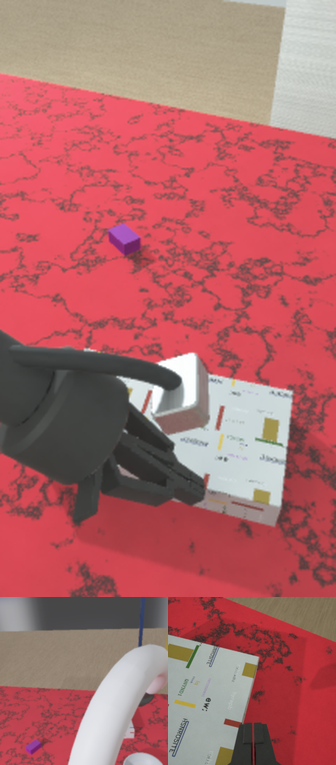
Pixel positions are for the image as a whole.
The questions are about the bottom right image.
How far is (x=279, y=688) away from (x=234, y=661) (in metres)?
0.066

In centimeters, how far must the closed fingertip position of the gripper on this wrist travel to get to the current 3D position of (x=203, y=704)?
4.6

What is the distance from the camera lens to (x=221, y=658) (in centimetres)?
14.1

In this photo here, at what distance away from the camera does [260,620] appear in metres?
0.216

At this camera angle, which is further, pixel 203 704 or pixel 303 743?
pixel 303 743

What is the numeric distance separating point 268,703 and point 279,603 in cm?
126.8

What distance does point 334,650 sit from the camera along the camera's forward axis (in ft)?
0.669

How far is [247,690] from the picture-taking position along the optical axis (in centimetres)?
13.0

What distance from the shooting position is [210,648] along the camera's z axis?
0.473ft

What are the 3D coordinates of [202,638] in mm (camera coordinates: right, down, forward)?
(-63, -55, 197)

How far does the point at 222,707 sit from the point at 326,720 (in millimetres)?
116

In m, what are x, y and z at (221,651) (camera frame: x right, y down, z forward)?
(-0.029, -0.028, 0.144)

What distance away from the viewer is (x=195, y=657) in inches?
5.47

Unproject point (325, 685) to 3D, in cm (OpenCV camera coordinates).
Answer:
(8.8, 0.6, 18.1)

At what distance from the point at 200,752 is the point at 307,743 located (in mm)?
104

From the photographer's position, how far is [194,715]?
118 millimetres

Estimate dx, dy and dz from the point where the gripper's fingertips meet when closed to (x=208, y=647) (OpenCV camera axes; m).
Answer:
(-0.042, -0.069, 0.038)

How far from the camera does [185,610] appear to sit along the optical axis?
0.700 feet

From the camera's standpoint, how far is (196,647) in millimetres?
144

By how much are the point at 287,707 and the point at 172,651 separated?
0.420 ft

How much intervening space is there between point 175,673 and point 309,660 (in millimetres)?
156

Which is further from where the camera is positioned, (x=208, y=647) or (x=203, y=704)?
(x=208, y=647)

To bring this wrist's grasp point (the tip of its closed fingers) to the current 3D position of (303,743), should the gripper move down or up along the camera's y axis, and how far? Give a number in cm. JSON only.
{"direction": "down", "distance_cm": 2.6}
